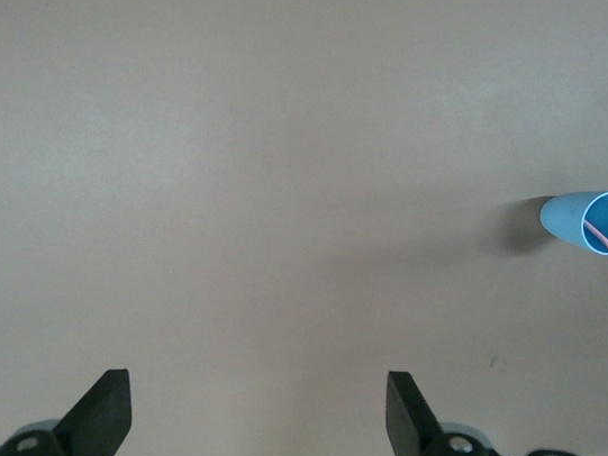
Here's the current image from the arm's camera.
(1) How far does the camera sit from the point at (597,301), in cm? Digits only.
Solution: 66.7
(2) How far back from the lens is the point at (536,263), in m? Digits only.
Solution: 0.652
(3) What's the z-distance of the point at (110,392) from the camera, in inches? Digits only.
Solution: 5.2
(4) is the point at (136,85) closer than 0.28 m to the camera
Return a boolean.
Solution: False
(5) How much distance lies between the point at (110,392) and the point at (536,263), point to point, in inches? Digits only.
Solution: 25.9
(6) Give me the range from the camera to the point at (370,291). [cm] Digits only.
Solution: 63.7
